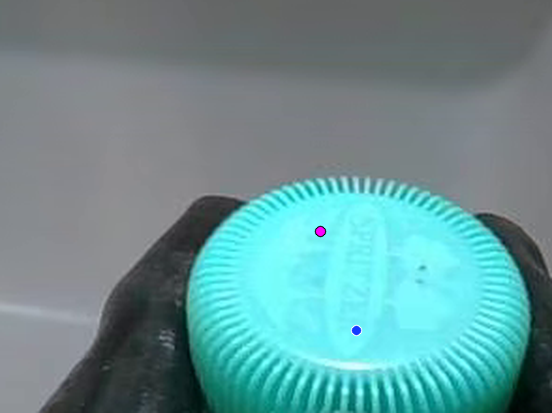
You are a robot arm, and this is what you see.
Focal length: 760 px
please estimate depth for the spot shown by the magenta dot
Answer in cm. 7.5
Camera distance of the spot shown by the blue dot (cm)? 6.6
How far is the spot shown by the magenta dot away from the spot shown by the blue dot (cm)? 1.3
